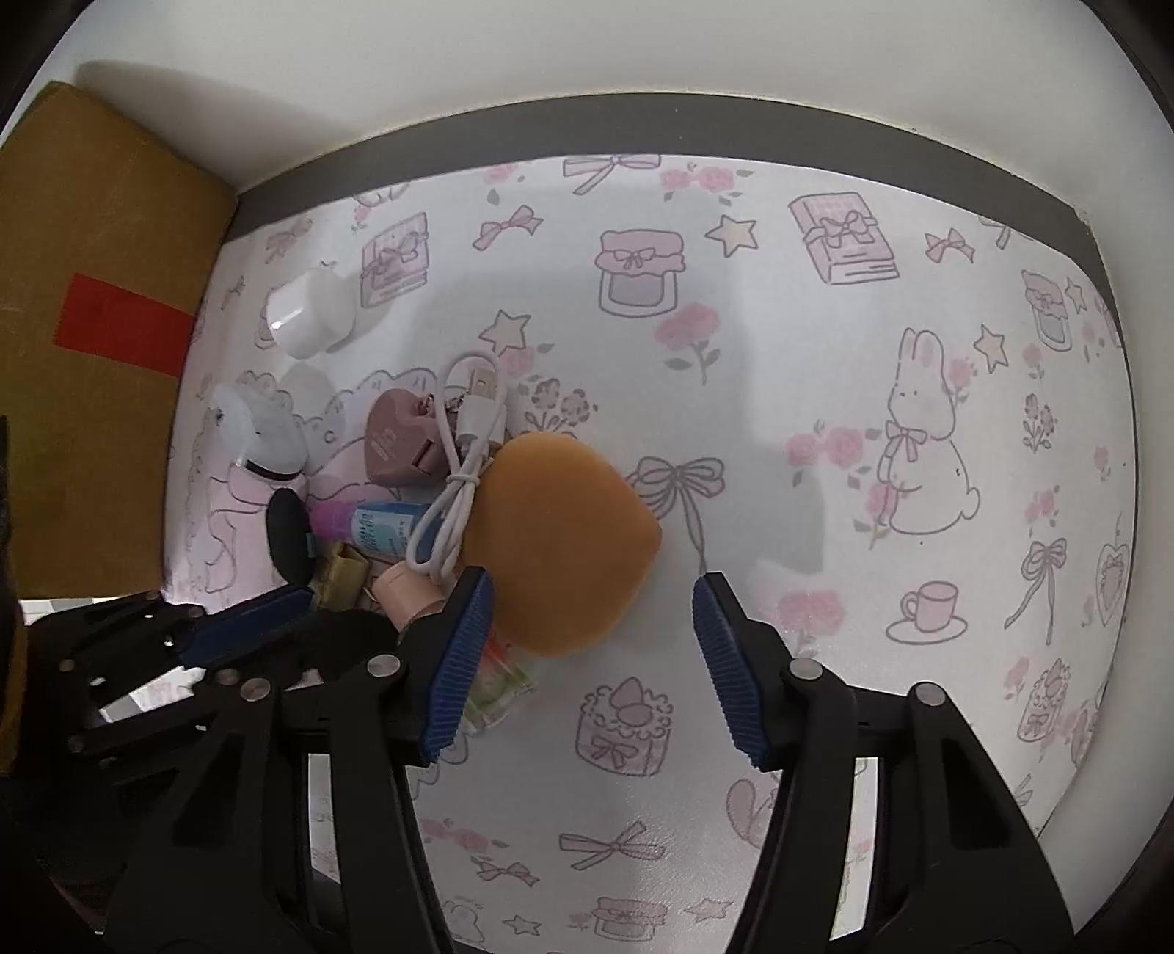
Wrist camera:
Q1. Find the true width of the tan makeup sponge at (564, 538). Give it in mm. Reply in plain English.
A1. Edge to edge, the tan makeup sponge at (564, 538) spans 56 millimeters.

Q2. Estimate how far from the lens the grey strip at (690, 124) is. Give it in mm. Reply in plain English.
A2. From where the picture was taken, the grey strip at (690, 124) is about 153 millimeters away.

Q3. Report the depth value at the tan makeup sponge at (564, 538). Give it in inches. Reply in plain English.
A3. The tan makeup sponge at (564, 538) lies at roughly 4.9 inches from the camera.

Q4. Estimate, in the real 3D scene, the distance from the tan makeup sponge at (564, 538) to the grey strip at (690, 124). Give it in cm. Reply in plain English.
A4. Going straight from the tan makeup sponge at (564, 538) to the grey strip at (690, 124) covers 17.9 centimeters.

